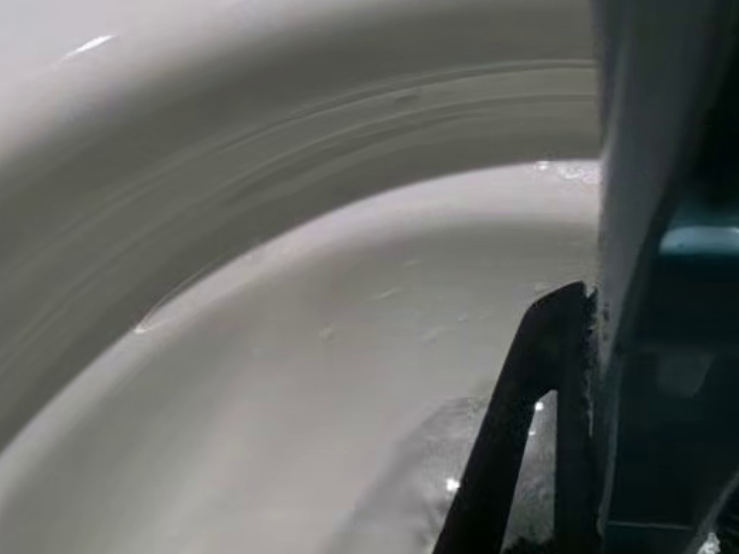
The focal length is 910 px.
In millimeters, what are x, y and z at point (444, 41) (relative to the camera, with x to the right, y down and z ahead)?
(13, -38, 150)

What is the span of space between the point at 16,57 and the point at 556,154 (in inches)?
3.99

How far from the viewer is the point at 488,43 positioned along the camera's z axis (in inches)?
5.96

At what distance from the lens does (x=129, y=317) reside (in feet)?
0.664

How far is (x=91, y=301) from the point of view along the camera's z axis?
18.8 centimetres

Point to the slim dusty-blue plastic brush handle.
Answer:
(700, 322)

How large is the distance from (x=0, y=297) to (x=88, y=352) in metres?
0.035

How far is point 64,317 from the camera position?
7.35 inches

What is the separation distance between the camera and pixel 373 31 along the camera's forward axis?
0.146 meters

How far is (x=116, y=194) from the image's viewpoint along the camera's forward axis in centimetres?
16.5

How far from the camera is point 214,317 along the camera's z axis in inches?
8.01

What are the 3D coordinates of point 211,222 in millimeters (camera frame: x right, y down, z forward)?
(-30, -10, 190)

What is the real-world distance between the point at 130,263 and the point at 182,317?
2.3 cm

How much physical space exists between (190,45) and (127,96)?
0.012 m

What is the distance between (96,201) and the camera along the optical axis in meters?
0.163
